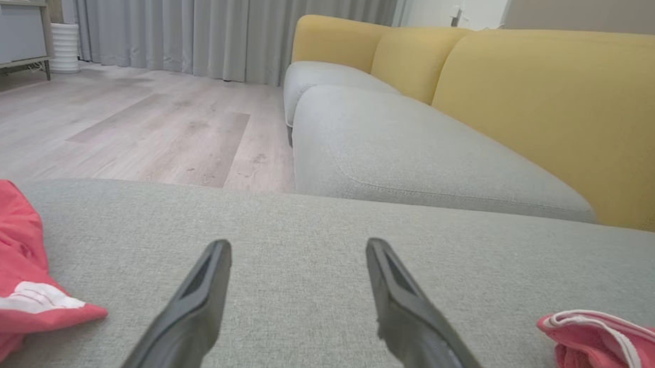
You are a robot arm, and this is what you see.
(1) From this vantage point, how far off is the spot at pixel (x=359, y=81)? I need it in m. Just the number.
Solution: 1.859
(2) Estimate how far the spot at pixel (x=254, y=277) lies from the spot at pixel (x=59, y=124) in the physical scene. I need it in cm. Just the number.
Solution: 184.7
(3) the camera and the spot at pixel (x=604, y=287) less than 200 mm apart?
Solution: No
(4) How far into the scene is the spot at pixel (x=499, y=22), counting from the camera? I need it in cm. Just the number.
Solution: 183.1
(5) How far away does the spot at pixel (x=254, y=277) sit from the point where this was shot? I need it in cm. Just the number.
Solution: 25.4
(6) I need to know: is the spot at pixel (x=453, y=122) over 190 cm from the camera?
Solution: No
